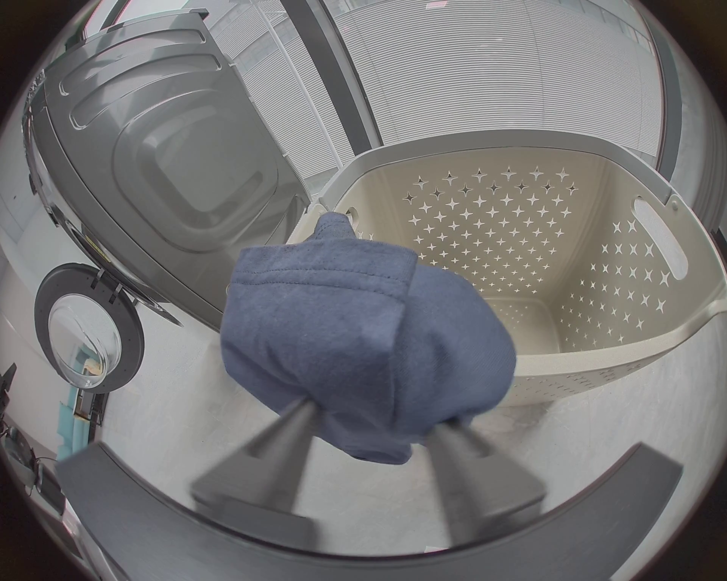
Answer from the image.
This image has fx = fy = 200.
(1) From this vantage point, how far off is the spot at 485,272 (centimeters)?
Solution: Close to 35.1 centimeters.
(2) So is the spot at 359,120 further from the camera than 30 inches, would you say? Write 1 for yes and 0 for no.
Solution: 0
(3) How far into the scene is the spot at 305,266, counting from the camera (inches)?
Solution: The depth is 3.3 inches.
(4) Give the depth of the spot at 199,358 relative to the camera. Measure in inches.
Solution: I'd estimate 26.3 inches.
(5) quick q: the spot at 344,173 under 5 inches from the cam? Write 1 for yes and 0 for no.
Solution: 0
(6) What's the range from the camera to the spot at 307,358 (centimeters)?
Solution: It's about 6.2 centimeters away.
